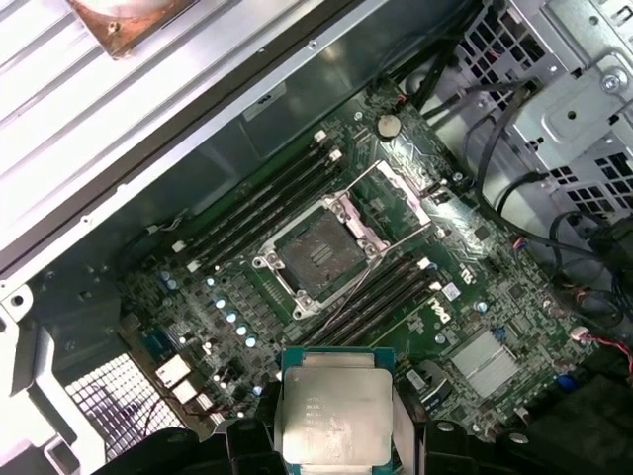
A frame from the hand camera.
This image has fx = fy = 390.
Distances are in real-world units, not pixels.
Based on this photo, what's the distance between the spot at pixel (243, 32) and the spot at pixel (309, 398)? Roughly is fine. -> It's about 0.33 m.
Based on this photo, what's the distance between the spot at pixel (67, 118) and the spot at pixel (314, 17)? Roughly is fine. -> It's about 0.28 m.
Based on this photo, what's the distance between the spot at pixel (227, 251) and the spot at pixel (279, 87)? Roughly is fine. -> It's about 0.16 m.
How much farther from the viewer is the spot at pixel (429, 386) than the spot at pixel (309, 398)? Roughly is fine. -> Looks like 0.12 m.
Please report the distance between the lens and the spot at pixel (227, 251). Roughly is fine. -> About 0.34 m.
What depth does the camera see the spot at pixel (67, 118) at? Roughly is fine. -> Approximately 0.36 m.
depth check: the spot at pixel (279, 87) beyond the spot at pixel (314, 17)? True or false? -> True
